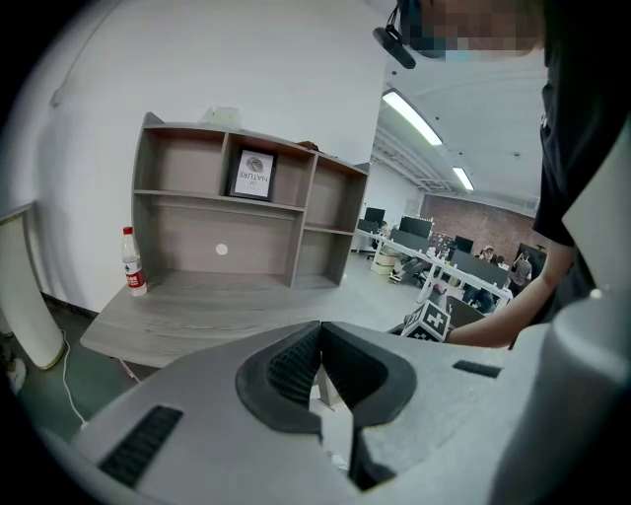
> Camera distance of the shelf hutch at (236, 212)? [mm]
Close to 551 millimeters.
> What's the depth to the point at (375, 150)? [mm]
Looks like 3103 millimeters.
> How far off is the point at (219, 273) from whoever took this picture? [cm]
The depth is 59.4 centimeters.
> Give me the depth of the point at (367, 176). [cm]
It's about 59.4 centimeters away.
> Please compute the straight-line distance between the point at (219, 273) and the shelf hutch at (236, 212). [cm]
28.4 centimeters
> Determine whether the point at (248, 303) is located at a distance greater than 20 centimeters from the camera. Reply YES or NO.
YES
